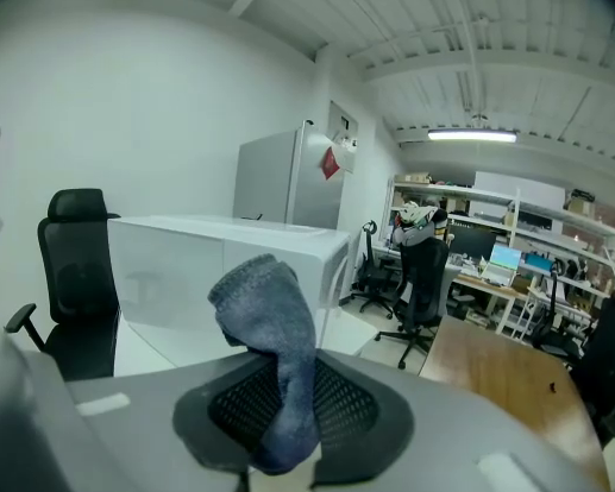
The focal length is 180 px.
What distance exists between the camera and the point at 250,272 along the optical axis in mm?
95

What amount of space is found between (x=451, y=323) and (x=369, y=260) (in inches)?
60.50

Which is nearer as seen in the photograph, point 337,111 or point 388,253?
point 337,111

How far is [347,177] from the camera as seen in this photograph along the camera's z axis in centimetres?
178.6

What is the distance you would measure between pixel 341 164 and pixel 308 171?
0.378 metres

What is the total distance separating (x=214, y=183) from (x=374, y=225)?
69.37 inches

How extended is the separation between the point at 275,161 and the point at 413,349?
194.2cm

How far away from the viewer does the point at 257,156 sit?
3.301 feet

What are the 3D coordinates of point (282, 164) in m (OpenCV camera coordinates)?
(-0.127, -0.426, 0.893)

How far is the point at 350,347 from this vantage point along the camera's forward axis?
42.8cm

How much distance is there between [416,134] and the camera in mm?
2637

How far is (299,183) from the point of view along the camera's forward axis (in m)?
0.857

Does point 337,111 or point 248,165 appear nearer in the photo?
point 248,165

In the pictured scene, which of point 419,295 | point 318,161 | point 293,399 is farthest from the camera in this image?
point 419,295

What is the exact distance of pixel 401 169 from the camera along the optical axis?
3.335 metres

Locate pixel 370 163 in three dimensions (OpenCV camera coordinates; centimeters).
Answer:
(76.8, -101.5, 205.2)

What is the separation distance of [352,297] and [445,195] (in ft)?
7.842

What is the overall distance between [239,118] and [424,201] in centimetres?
341.3

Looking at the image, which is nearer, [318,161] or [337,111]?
[318,161]

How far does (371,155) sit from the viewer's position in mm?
2037

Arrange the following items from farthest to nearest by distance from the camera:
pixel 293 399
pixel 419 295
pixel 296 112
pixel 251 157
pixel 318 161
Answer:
1. pixel 296 112
2. pixel 419 295
3. pixel 251 157
4. pixel 318 161
5. pixel 293 399

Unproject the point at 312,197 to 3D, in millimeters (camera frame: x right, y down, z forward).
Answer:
(26, -263, 965)

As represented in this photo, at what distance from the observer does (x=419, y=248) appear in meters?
1.239
